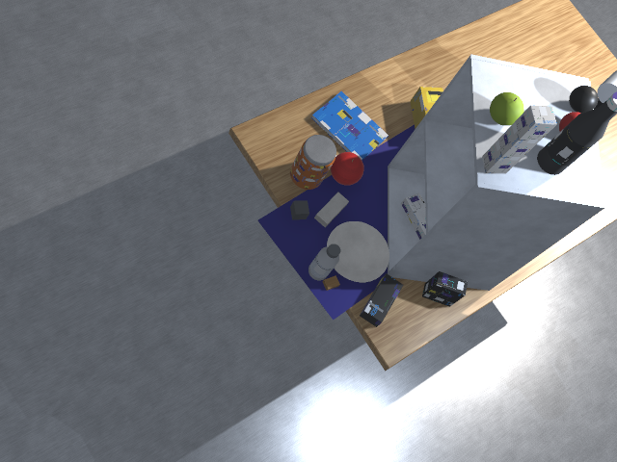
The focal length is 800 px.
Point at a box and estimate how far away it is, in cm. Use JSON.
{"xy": [519, 139], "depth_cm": 142.3}
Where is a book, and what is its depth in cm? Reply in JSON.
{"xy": [349, 126], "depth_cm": 209.5}
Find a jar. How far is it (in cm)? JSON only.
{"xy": [313, 162], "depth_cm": 188.3}
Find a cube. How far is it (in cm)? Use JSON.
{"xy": [300, 210], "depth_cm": 193.7}
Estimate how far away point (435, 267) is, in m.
1.897
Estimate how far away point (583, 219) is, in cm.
163.4
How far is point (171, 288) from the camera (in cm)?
260.9
